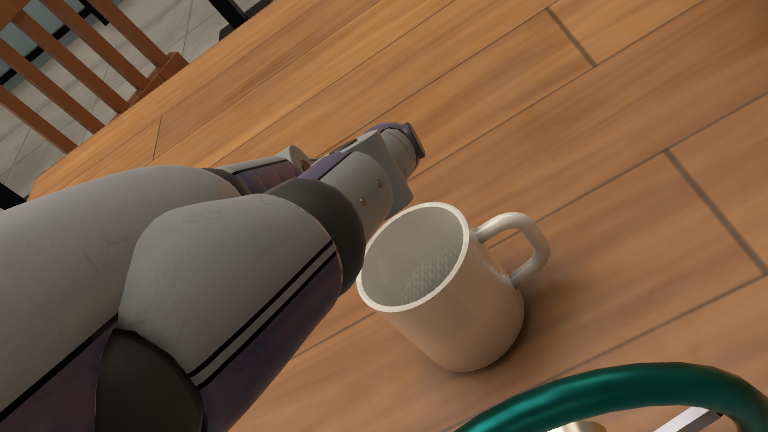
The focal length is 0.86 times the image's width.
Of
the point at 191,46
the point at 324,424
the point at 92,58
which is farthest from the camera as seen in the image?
the point at 92,58

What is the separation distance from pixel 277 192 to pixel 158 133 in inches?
40.98

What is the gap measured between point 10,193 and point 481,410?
151.90 inches

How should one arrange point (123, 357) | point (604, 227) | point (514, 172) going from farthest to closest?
point (514, 172) > point (604, 227) > point (123, 357)

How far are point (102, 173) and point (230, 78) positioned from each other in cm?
28.3

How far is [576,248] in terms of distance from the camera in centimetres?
47.7

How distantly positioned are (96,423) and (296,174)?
0.357 feet

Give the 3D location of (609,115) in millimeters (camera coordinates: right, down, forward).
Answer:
(184, -82, 539)

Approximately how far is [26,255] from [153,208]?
26 millimetres

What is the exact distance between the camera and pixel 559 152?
21.48 inches

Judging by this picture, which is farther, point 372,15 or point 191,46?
point 191,46

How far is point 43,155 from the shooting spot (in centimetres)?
428.9

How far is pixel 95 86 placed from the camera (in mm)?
1891

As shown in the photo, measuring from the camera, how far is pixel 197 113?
1.046m

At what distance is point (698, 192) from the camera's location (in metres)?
0.449

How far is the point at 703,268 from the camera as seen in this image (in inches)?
16.29

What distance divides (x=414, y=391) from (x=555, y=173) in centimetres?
20.6

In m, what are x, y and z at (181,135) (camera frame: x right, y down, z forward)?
(-0.315, -0.125, 1.027)

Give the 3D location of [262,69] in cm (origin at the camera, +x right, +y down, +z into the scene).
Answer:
(-18.5, -22.3, 100.6)

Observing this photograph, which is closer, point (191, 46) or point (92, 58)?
point (191, 46)

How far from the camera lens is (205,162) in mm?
919

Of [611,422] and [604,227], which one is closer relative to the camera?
[611,422]

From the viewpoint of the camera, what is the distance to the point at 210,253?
93 millimetres
